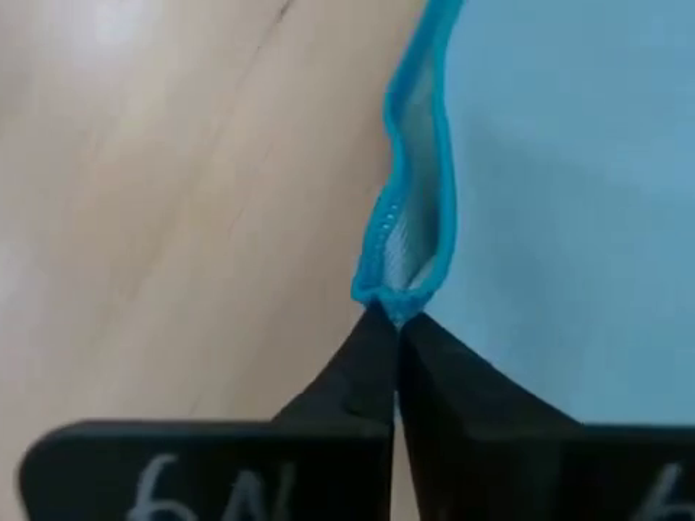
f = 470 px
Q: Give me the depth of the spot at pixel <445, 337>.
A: 3.5 inches from the camera.
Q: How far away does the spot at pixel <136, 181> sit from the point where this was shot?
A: I'd say 6.0 inches.
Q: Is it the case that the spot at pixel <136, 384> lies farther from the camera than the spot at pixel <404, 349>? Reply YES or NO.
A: YES
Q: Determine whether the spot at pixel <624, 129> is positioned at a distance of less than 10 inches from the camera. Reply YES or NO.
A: YES
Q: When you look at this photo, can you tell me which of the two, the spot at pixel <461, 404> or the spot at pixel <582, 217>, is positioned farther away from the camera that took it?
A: The more distant is the spot at pixel <582, 217>.
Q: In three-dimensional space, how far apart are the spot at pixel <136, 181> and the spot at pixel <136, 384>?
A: 2.5 inches or so.
